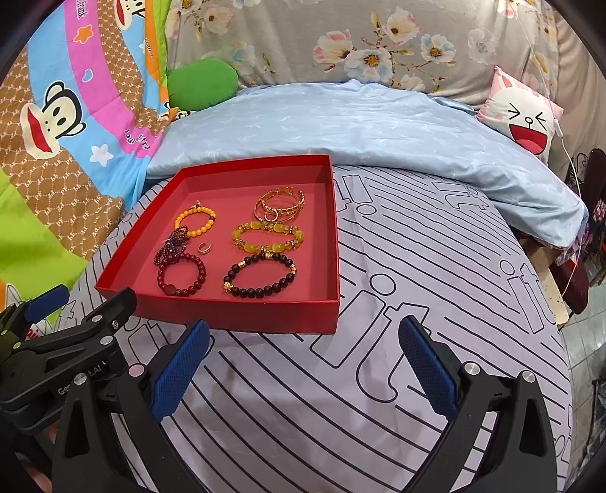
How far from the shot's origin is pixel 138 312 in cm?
18.9

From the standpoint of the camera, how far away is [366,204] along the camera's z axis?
30.1 cm

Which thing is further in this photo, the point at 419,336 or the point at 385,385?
the point at 385,385

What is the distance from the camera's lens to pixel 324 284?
0.216 m

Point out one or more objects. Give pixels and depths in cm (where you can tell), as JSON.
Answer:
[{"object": "tangled dark red bead strand", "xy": [171, 248]}, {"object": "black bead bracelet", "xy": [261, 279]}, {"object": "red tray", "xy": [242, 313], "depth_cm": 16.2}, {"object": "small ring", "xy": [205, 247]}, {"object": "orange bead bracelet", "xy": [195, 222]}, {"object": "light blue quilt", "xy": [360, 121], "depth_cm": 47.3}]

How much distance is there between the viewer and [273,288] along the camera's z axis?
0.693ft

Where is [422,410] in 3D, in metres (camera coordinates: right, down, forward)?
(0.089, 0.116, 0.131)

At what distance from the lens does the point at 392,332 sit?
0.592ft

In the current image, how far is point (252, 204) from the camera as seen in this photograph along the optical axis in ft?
1.031

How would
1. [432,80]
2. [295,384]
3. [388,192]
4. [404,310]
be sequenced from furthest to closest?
[432,80]
[388,192]
[404,310]
[295,384]

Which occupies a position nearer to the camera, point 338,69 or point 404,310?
point 404,310

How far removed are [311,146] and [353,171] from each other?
8.3 cm

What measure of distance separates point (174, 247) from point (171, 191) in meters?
0.109

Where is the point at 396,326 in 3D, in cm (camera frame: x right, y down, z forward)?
(7.9, 6.0, 18.3)

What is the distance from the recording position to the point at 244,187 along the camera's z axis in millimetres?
348

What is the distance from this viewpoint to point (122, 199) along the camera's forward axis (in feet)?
1.155

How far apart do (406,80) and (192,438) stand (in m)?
1.290

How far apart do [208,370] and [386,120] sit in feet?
2.017
